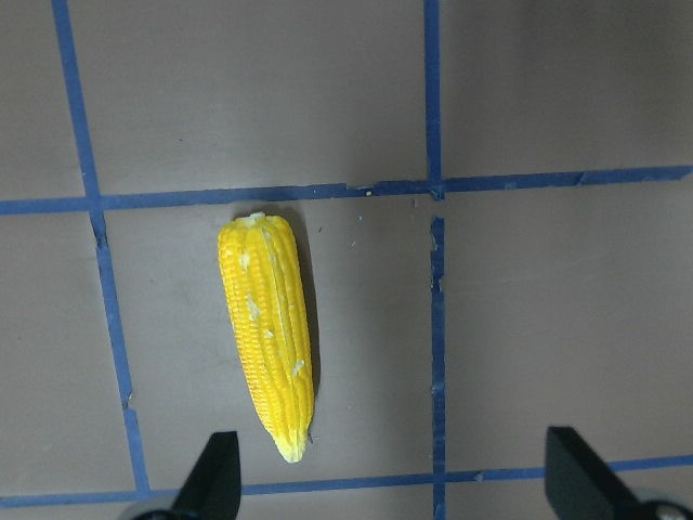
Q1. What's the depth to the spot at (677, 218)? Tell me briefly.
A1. It's roughly 36.2 centimetres from the lens.

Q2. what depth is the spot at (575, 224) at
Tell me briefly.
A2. Close to 36.1 centimetres.

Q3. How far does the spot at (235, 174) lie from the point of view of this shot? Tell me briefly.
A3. Around 34.4 centimetres.

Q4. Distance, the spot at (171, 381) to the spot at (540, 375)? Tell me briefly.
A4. I'd say 28.6 centimetres.

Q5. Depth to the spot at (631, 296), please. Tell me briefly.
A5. Depth: 37.7 centimetres.

